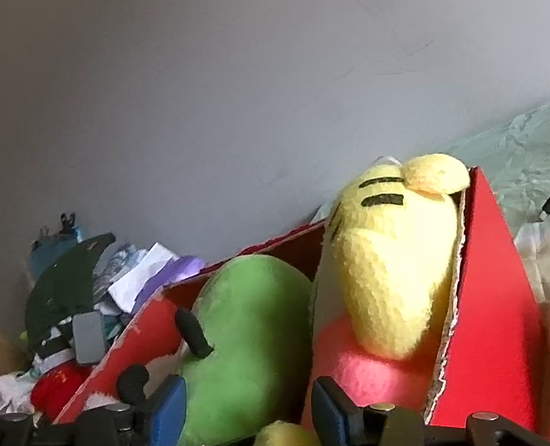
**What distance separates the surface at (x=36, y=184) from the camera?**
About 101.7 centimetres.

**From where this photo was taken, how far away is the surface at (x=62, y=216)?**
About 101.6 centimetres.

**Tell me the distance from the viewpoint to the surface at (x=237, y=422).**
About 19.3 centimetres.

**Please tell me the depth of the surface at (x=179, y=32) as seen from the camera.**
About 68.9 centimetres.

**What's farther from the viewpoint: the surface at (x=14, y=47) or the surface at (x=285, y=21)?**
The surface at (x=14, y=47).

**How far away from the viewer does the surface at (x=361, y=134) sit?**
About 67.8 centimetres.

